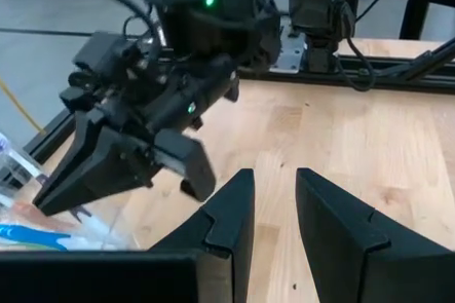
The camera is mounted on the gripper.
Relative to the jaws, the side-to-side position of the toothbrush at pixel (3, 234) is nineteen centimetres to the left.
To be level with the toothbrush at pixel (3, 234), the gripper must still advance eleven centimetres.
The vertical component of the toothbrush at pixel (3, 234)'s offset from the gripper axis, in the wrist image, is eleven centimetres down.
